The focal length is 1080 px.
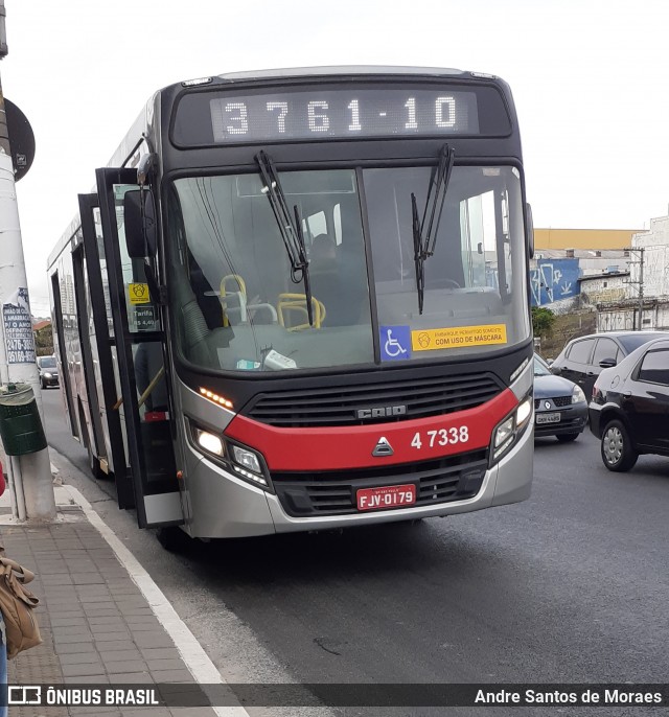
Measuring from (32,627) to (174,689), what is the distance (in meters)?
1.65

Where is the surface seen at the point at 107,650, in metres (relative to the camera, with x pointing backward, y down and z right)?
(-5.84, 1.58, -1.23)

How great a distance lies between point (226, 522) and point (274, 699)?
82.2 inches

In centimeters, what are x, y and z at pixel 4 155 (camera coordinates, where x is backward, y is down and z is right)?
(-988, -186, -301)

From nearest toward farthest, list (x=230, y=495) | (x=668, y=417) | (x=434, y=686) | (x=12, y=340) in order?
(x=434, y=686)
(x=230, y=495)
(x=12, y=340)
(x=668, y=417)

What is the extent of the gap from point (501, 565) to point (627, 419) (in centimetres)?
558

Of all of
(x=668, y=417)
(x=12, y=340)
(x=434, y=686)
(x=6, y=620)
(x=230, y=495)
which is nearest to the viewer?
(x=6, y=620)

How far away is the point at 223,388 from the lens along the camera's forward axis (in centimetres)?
714

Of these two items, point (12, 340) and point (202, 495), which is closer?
point (202, 495)

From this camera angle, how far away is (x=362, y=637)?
625 cm

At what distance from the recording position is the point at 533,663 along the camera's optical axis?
557 centimetres

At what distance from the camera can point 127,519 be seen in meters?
11.2

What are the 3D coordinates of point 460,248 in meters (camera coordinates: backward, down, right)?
(-7.65, -0.78, 0.89)

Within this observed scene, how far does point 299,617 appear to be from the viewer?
6820 millimetres

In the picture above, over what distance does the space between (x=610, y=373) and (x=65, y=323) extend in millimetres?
7186

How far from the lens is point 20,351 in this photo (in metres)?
10.1

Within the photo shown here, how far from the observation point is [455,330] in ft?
24.7

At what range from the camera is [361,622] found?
6586 mm

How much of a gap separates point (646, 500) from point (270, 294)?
5.52 m

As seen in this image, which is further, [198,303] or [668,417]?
[668,417]

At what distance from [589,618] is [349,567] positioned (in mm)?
2285

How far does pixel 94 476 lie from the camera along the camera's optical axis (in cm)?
1535

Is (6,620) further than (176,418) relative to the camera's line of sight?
No
